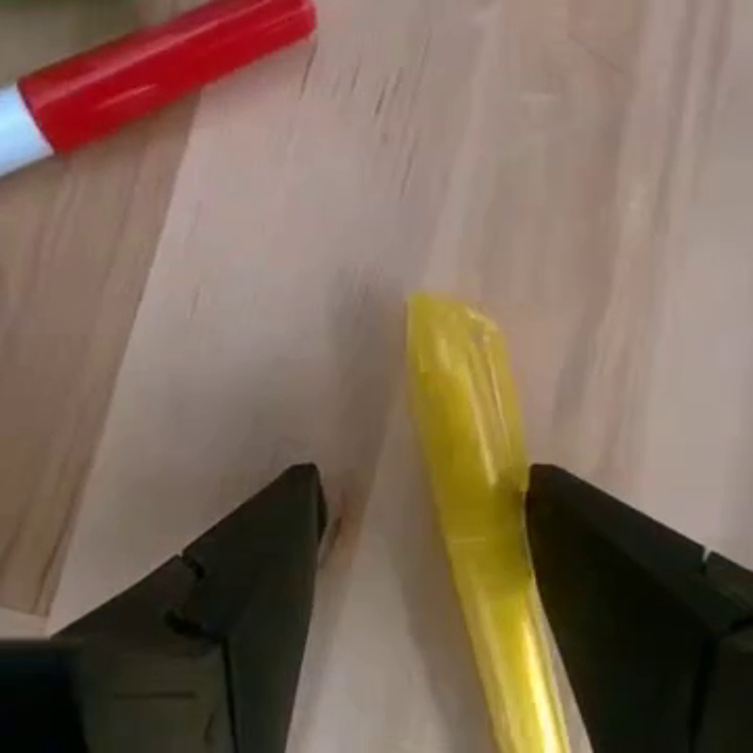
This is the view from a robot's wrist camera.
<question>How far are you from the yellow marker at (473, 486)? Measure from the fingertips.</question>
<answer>It's 0.019 meters.</answer>
